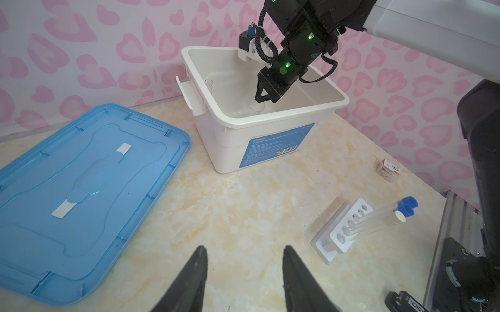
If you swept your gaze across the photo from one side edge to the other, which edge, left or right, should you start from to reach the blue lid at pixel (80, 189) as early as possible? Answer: left
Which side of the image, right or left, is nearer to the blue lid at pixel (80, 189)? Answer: left
